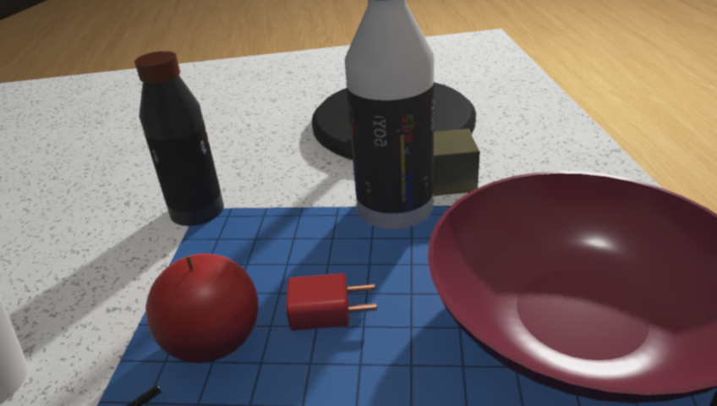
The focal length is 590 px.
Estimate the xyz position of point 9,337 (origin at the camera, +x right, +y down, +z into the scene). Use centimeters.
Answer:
(-20.8, 8.0, 35.0)

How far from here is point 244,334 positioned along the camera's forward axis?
0.352m

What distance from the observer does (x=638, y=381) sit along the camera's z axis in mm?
324

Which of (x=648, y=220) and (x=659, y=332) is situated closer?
(x=659, y=332)

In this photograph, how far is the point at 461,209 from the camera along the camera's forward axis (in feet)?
1.337

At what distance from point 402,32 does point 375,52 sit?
0.022 m

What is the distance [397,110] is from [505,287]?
0.464ft

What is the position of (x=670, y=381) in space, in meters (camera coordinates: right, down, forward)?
(0.168, 0.096, 0.316)

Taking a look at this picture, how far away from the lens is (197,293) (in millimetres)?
335

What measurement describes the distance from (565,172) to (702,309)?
0.127 metres

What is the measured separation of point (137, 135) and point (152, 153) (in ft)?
0.644

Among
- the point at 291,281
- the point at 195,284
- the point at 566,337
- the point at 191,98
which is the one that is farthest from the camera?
the point at 191,98

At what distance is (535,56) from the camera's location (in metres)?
2.364

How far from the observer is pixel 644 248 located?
0.404 meters

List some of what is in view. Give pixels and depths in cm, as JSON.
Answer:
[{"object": "bottle", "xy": [177, 141], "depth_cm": 44.5}, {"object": "plug", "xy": [322, 301], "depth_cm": 37.2}, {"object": "cube", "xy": [455, 162], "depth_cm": 48.4}, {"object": "bowl", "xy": [584, 283], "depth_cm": 39.6}]

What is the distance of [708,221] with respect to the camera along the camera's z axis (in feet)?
1.243

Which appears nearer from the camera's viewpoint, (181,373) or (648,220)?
(181,373)

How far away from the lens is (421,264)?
0.430 metres
